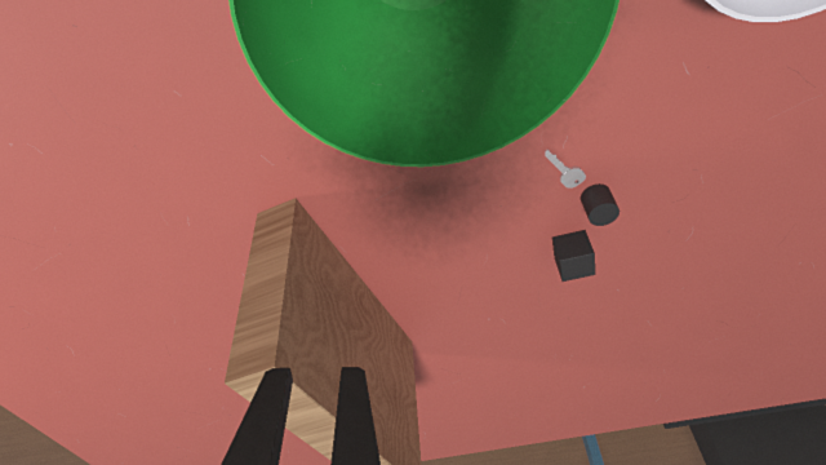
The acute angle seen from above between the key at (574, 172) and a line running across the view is 47°.
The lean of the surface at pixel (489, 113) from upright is 23°.
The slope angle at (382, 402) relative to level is 90°.
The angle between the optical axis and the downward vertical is 45°.
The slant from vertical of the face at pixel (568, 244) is 0°.
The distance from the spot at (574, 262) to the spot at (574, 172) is 84 mm.
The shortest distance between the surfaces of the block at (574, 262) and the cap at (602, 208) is 27 mm.
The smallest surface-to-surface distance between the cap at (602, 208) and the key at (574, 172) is 11 mm.
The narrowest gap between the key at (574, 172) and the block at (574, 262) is 56 mm.
